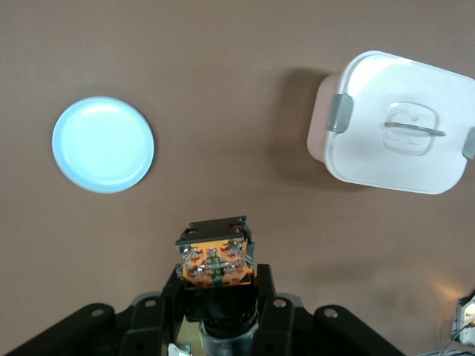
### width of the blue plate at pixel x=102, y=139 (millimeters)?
About 188 millimeters

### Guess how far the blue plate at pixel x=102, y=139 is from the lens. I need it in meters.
About 0.570 meters

